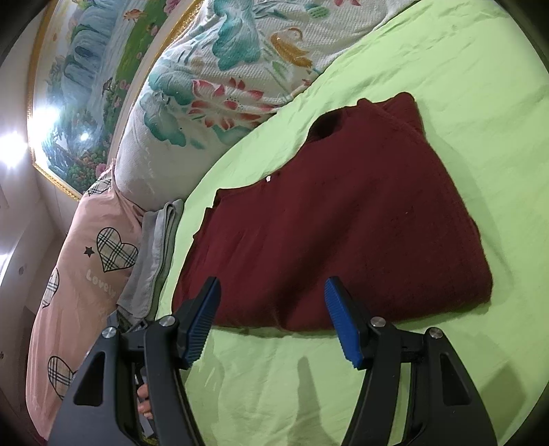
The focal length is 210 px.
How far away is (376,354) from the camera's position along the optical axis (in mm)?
64

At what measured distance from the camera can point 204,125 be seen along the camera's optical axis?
1.758 ft

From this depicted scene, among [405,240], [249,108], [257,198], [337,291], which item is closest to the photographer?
[337,291]

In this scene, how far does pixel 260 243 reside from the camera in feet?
0.834

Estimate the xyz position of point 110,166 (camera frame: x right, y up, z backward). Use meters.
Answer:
(-0.851, 0.317, -0.840)

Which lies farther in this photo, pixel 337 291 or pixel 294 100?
pixel 294 100

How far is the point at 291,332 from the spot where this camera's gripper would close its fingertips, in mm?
96

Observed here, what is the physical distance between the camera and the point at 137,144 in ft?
1.932

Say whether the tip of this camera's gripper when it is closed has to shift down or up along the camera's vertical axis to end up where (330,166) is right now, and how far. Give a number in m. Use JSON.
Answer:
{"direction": "up", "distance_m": 0.101}

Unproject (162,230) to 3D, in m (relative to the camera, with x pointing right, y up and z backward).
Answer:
(-0.390, -0.014, -0.681)

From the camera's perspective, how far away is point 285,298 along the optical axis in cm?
18.4

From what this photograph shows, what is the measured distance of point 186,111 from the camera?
0.498 metres

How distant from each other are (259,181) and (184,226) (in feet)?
1.264

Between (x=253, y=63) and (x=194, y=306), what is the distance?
0.555m

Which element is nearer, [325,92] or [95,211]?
[325,92]

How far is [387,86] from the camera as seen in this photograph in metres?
0.221

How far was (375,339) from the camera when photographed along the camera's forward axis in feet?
0.245

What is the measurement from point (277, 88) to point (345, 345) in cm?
55.2

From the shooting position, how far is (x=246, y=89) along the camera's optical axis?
467mm

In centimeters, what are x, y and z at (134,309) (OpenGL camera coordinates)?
(-47.8, -28.8, -58.0)

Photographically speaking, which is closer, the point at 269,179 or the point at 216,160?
the point at 269,179

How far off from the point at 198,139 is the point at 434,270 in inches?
25.17

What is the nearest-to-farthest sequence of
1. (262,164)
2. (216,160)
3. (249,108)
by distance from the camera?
(262,164), (249,108), (216,160)

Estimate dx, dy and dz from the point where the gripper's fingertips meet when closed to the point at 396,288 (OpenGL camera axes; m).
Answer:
(0.090, -0.009, -0.002)

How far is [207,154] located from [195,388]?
24.08 inches

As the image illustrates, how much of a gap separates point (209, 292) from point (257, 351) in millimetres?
159

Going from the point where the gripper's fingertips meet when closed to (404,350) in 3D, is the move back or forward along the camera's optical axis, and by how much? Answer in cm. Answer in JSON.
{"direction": "back", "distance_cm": 6.4}
